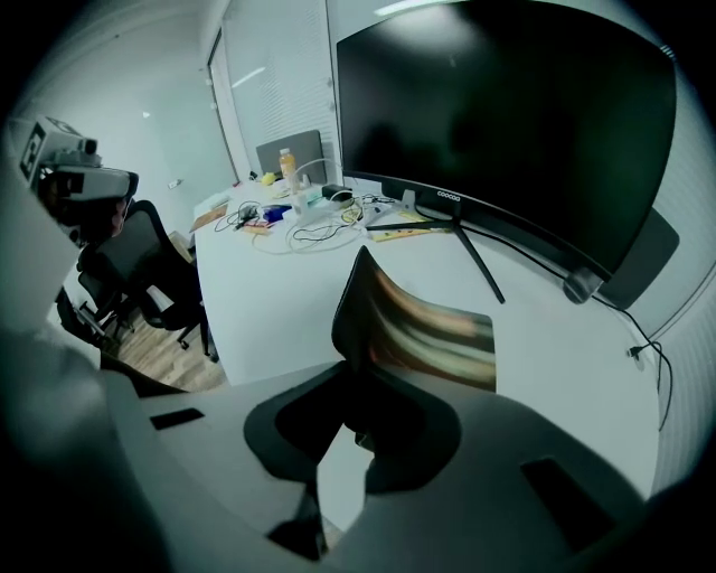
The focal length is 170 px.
Farther one, the spot at pixel (x=316, y=327) or the spot at pixel (x=263, y=212)?
the spot at pixel (x=263, y=212)
How far from the spot at pixel (x=261, y=235) is the spot at pixel (x=510, y=335) (centimetres)?
59.8 centimetres
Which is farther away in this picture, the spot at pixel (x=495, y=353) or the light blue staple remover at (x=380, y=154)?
I can't answer that: there isn't a light blue staple remover in the photo.
